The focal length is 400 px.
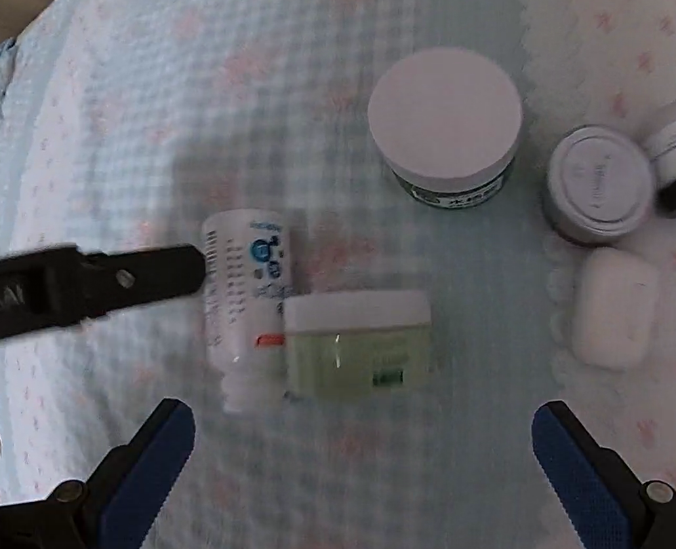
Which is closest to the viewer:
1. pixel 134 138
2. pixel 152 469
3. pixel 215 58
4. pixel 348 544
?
pixel 152 469

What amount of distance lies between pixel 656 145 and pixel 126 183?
36.2cm

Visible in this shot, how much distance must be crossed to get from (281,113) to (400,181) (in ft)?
0.335

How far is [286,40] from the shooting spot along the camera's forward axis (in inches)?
10.00

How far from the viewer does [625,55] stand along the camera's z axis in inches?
6.59

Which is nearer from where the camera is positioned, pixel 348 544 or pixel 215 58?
pixel 348 544

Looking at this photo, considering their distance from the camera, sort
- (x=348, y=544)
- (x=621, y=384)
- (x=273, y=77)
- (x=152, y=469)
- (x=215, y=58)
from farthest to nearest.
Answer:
(x=215, y=58)
(x=273, y=77)
(x=348, y=544)
(x=621, y=384)
(x=152, y=469)

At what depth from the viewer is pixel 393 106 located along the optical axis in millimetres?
166

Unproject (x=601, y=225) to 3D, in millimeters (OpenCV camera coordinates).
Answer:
(114, -22, 147)

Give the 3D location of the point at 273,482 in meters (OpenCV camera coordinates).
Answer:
(-0.041, 0.126, 0.220)

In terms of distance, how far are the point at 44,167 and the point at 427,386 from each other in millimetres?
475

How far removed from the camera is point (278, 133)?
24.6 cm

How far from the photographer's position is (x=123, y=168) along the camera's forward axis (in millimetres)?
304

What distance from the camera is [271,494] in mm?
219

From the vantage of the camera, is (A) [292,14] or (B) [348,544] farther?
(A) [292,14]

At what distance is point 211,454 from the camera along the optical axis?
0.239 metres

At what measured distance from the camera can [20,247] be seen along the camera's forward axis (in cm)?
38.1

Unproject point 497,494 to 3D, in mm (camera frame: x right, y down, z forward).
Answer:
(81, 113, 174)

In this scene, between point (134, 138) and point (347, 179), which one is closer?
point (347, 179)

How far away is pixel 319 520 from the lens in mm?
206

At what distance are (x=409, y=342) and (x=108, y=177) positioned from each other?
30.4cm

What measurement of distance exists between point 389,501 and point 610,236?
17.5cm

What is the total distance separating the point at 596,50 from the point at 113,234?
37.5cm
